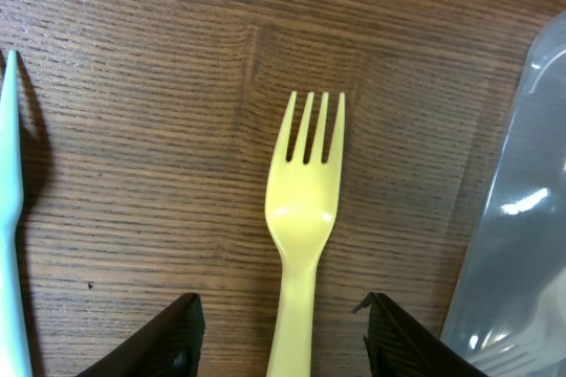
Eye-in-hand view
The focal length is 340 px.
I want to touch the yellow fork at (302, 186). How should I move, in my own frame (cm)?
right: 0.6 cm, up: 2.2 cm and forward: 3.4 cm

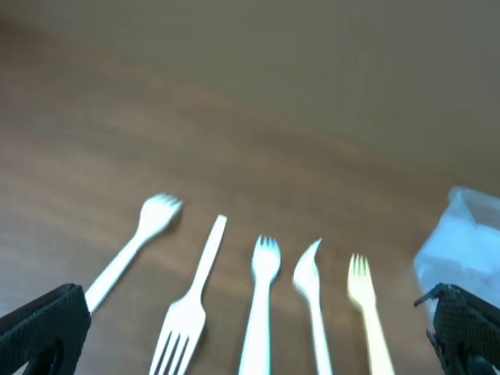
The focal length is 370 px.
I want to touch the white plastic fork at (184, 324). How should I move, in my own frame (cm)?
left: 5.7 cm, down: 14.3 cm and forward: 11.8 cm

